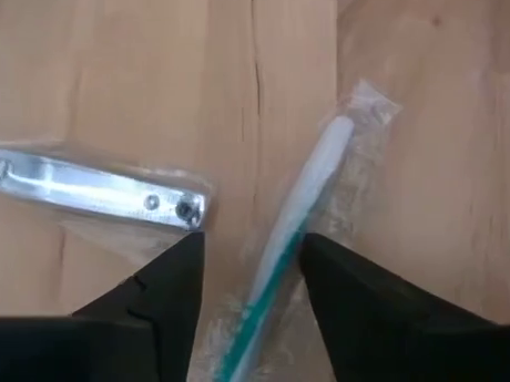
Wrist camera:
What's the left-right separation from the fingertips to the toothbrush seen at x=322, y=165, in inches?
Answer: 0.6 in right
